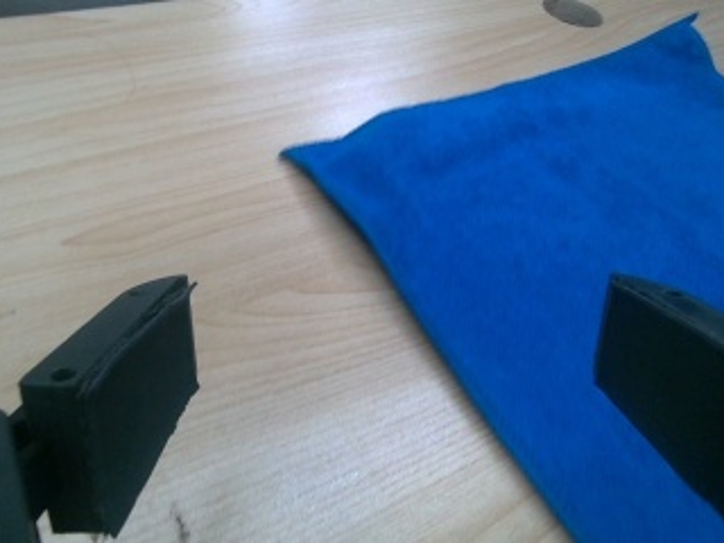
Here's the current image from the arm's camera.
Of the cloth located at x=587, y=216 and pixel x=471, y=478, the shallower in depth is pixel x=471, y=478.
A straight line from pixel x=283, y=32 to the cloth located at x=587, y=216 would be 8 inches long.
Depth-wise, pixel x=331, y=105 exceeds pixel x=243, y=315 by 3 inches.
